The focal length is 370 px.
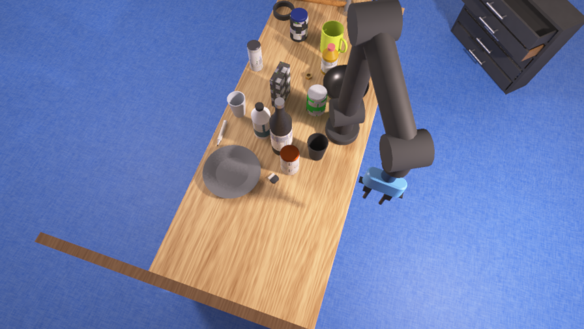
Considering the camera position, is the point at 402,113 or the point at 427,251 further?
the point at 427,251

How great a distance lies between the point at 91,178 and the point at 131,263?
1.782 ft

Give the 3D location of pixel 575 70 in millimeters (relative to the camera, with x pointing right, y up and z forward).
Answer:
(1775, 589, 2320)

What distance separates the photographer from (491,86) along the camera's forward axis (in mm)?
2270

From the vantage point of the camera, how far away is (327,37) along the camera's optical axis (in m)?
1.473

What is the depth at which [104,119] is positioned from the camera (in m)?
2.176

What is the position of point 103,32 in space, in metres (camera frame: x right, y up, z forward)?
(-1.240, 0.866, 2.447)

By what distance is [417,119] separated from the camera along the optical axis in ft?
7.136

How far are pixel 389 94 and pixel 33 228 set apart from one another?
1.934 metres

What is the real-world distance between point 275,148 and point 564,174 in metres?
1.705

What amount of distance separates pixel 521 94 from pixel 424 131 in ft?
5.690

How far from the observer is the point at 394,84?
0.874m

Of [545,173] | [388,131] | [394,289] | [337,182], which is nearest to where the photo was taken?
[388,131]

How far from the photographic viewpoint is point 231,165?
4.449ft

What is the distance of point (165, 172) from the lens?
2038mm

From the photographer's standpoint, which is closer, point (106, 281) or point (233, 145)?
point (233, 145)

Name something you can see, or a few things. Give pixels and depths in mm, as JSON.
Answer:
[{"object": "cup", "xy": [317, 145], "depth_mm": 1366}, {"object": "plate", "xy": [231, 172], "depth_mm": 1345}, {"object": "can", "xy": [289, 159], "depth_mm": 1235}]

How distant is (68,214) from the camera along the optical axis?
1939 mm
